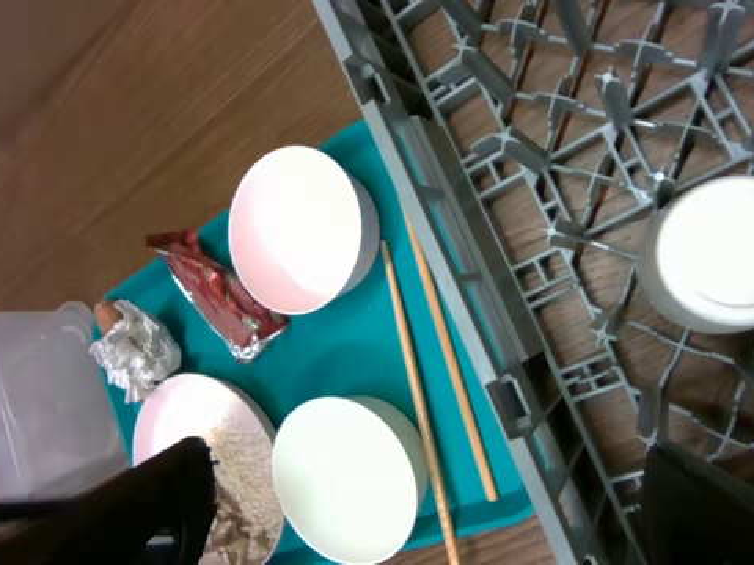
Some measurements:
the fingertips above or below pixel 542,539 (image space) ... above
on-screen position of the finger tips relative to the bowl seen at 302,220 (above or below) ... below
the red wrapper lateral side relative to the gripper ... left
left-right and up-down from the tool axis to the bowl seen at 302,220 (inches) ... 4 left, then 2 down
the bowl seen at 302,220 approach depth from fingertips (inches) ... 12
